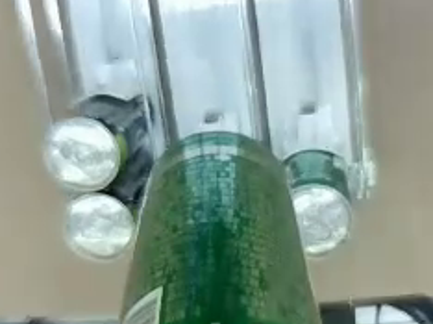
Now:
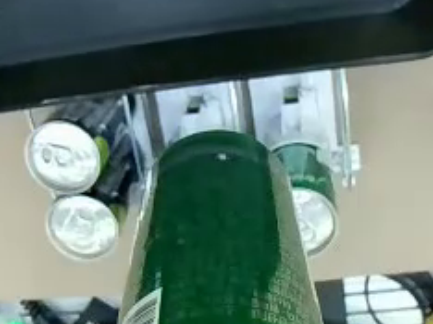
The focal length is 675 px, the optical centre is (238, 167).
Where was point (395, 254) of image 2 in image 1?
[405, 276]
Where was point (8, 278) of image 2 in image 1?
[18, 288]
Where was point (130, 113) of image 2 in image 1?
[150, 121]
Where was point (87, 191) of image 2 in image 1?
[105, 189]
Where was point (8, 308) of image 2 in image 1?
out of view
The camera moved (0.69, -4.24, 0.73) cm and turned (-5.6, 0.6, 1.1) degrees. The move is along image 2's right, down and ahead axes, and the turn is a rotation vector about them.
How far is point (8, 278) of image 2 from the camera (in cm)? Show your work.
Same point in image 1: (18, 288)
Lens distortion: too large to triangulate
Depth by eye ≈ 63.3 cm
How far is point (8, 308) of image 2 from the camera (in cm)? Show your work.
Same point in image 1: out of view, so can't triangulate
Depth by eye ≈ 82.0 cm
